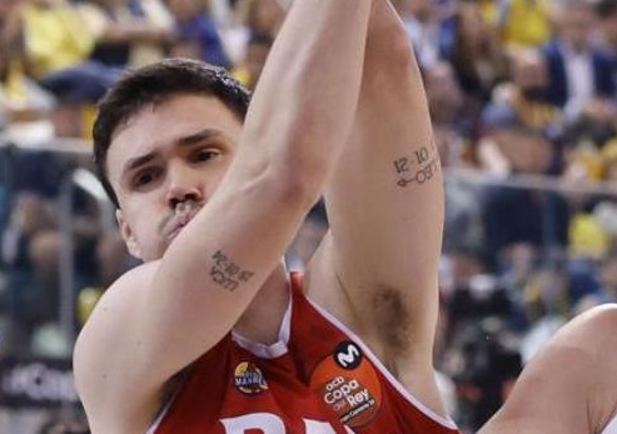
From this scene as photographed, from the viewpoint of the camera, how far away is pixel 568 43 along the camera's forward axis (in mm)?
16606

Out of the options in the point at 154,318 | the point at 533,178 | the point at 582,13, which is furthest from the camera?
the point at 582,13

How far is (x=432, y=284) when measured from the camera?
443 cm

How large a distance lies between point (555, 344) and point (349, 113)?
0.80m

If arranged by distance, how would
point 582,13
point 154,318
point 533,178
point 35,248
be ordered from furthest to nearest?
point 582,13
point 533,178
point 35,248
point 154,318

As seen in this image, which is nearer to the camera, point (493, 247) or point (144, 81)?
point (144, 81)

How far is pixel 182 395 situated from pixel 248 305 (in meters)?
0.20

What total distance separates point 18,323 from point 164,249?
7515 millimetres

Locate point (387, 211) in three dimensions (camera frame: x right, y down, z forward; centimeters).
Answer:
(14, -1, 435)

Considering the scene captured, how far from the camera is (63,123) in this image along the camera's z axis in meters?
12.9

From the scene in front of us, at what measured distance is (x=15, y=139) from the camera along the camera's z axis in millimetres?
11774

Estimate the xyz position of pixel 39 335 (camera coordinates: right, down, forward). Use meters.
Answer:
(-1.31, 0.58, 11.78)

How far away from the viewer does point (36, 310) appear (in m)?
11.6

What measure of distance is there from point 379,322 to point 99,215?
22.9ft

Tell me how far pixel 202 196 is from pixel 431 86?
1077 cm

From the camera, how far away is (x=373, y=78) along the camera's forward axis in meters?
4.37

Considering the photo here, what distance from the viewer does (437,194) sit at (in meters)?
4.40

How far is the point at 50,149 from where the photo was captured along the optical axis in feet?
37.8

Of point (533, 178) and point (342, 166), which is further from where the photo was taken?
point (533, 178)

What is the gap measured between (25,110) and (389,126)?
8.95 metres

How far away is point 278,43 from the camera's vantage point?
4.01 metres

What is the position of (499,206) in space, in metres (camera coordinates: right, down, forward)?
(1.01, -0.05, 12.65)

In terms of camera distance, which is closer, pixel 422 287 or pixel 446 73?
pixel 422 287
